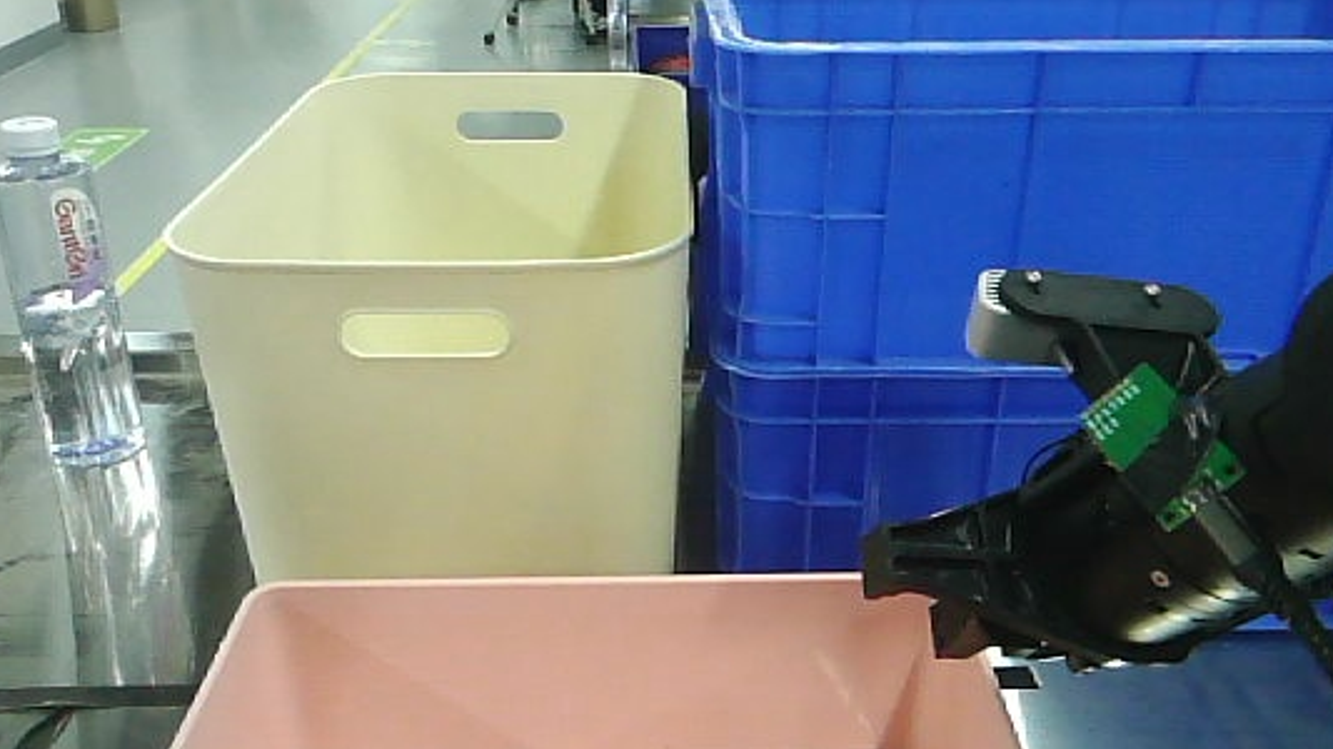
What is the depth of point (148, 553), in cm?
76.1
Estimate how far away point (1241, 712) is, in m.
0.627
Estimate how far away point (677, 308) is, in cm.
59.2
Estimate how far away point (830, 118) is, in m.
0.553
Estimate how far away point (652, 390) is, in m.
0.603
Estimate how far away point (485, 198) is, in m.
0.903
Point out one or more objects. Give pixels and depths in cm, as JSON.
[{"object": "lower blue crate", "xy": [802, 460], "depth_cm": 63.8}, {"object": "large blue crate", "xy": [887, 128], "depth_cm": 55.8}, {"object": "green circuit board", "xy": [1139, 415], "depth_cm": 34.1}, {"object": "cream plastic bin", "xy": [443, 330], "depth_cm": 94.6}, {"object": "clear water bottle", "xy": [48, 203], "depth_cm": 77.1}]
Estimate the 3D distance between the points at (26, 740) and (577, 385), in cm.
33.0
